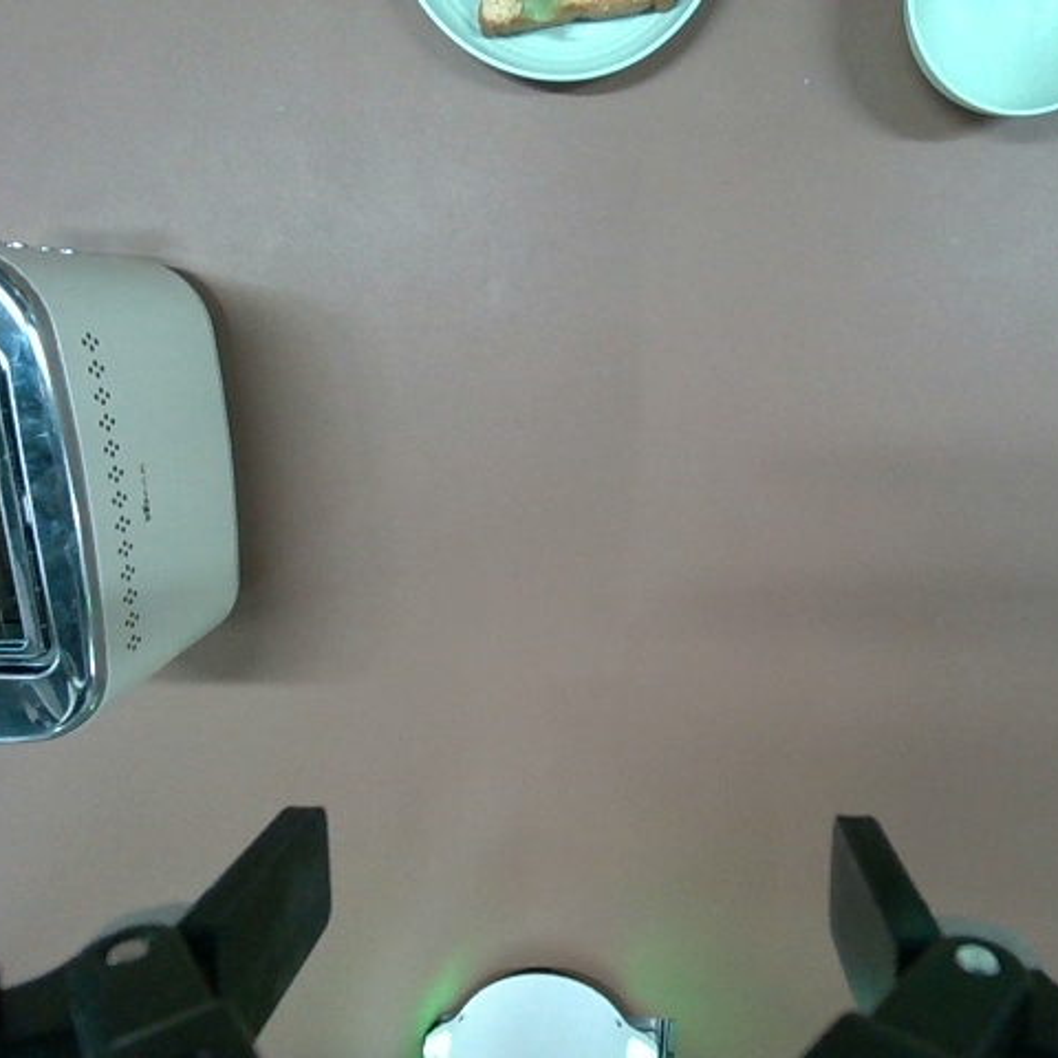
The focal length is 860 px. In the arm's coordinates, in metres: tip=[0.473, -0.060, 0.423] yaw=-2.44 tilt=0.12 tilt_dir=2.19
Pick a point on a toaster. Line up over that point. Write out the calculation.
Toaster: at (78, 441)
Going straight down, the gripper lands at: (626, 497)
Gap right in the picture ≈ -0.259 m
Gap up in the picture ≈ 0.061 m
Picture right, in the arm's axes = (cos(yaw), sin(yaw)) = (cos(-2.44), sin(-2.44)) = (-0.764, -0.645)
Picture up, in the arm's axes = (-sin(yaw), cos(yaw)) = (0.645, -0.764)
Move = gap right · picture right + gap up · picture up = -0.259 · (-0.764, -0.645) + 0.061 · (0.645, -0.764) = (0.237, 0.120) m
Goal = tip + move = (0.473, -0.060) + (0.237, 0.120) = (0.710, 0.060) m
Distance to move = √(0.237² + 0.120²) = 0.266 m
Already lined up (within 0.02 m)? 0.266 ≥ 0.02, so no
